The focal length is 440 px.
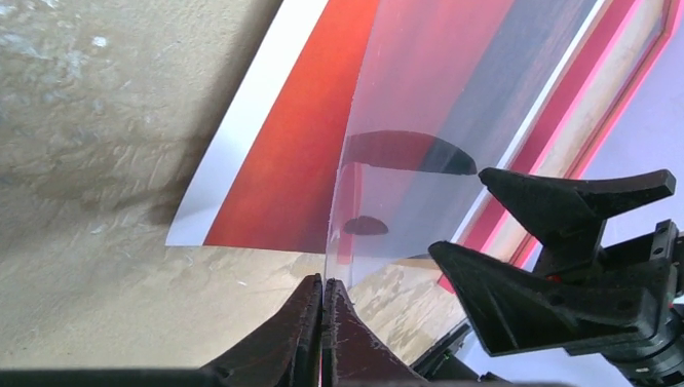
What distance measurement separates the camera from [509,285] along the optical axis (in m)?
0.251

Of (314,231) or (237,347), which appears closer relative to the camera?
(237,347)

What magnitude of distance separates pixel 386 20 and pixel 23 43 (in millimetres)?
120

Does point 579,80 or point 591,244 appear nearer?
point 591,244

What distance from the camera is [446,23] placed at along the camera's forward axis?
206mm

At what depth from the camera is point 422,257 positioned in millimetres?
354

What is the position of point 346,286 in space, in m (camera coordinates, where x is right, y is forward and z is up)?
(0.003, 0.277, -0.059)

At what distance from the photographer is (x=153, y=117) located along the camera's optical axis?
12.6 centimetres

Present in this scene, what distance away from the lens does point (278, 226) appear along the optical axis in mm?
188

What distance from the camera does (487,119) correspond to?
0.304m

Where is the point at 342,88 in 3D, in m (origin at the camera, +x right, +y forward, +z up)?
(0.000, 0.173, 0.040)

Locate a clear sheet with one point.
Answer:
[373, 117]

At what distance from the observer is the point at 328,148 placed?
18.5 cm

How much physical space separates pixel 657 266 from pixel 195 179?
9.59 inches

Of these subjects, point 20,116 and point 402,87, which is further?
point 402,87

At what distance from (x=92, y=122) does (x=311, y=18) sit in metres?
0.073

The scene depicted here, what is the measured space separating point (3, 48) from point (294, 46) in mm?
78

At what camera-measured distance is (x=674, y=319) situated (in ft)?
0.803
